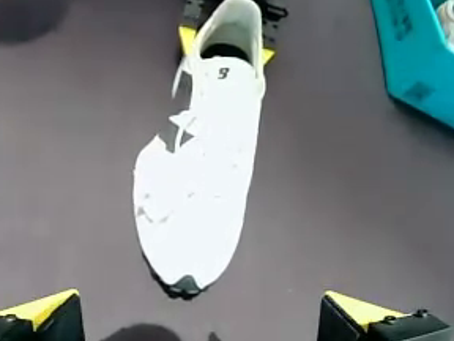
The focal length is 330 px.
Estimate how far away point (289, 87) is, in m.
0.425
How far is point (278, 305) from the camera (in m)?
0.329
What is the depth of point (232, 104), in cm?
28.5
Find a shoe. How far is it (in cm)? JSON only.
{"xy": [196, 168], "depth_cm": 27.5}
